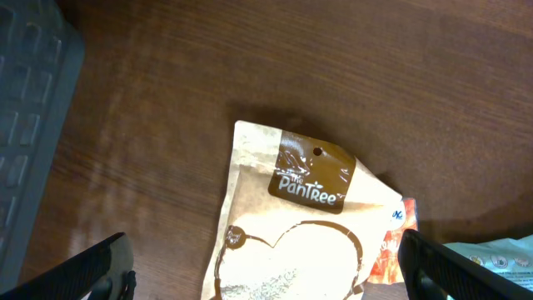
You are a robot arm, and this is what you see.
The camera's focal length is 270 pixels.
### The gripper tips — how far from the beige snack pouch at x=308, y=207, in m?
0.156

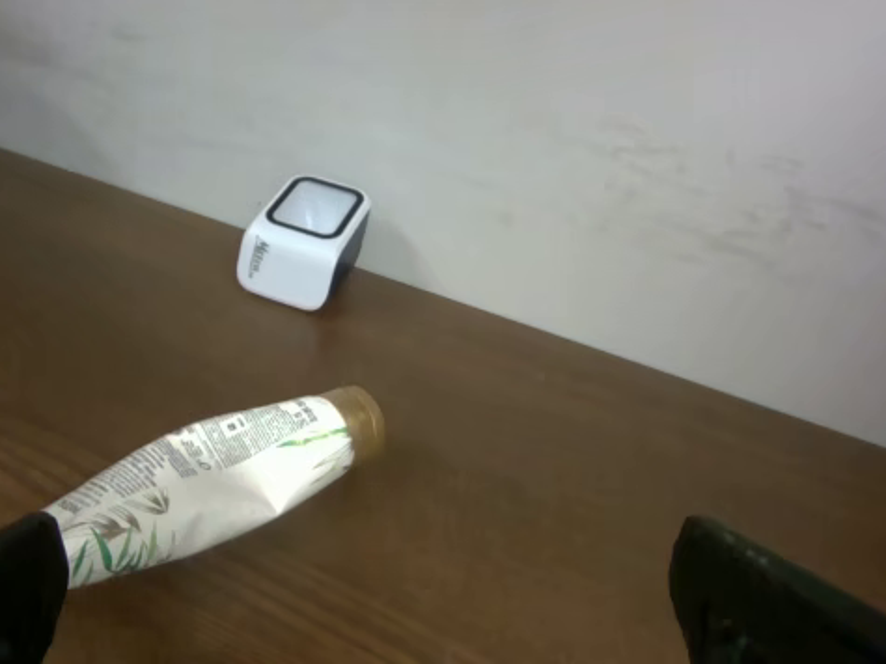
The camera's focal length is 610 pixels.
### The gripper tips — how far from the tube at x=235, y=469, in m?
0.221

